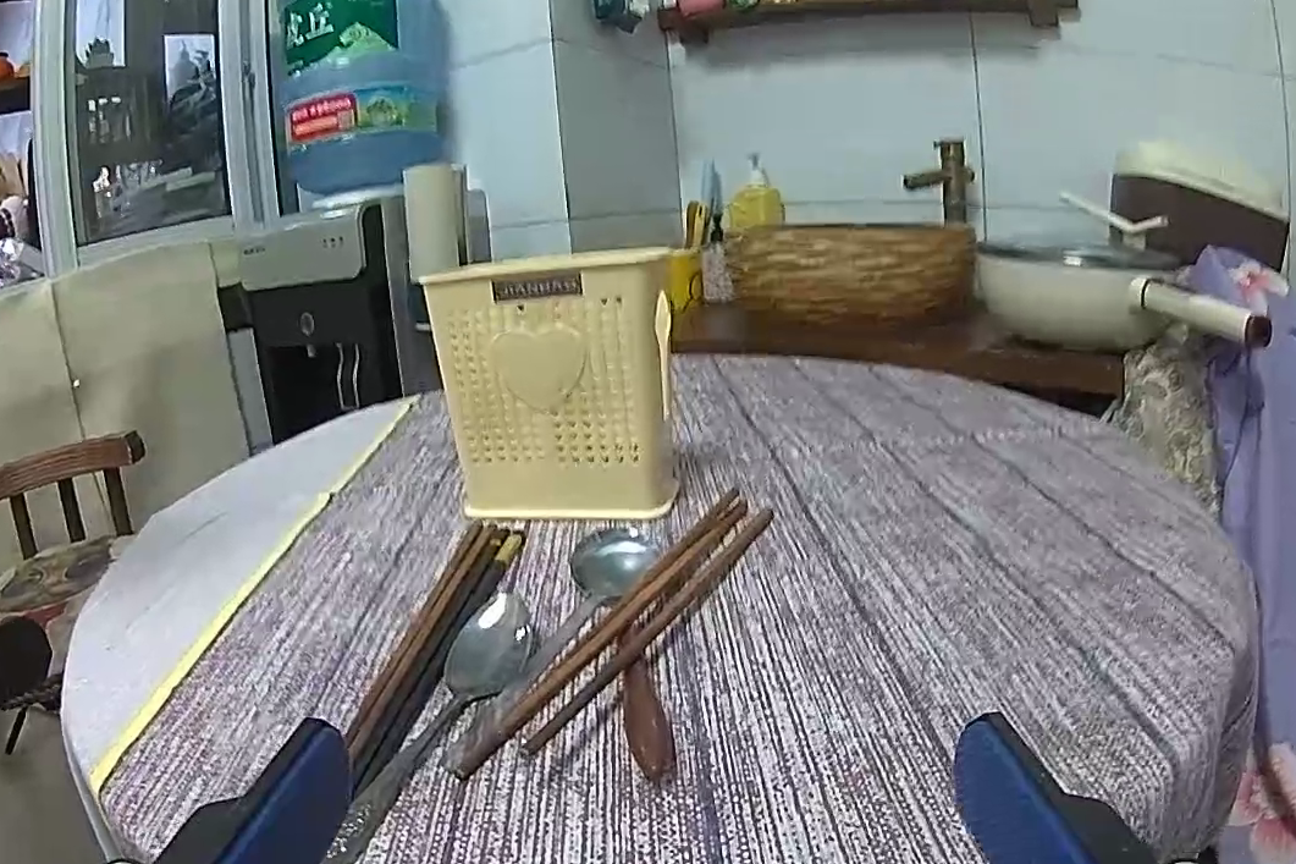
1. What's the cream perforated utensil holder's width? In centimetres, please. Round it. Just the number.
13
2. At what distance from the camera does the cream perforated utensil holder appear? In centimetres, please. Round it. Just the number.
41
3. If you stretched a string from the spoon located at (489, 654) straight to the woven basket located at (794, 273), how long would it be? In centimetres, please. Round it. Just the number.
78
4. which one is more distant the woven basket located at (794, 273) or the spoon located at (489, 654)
woven basket
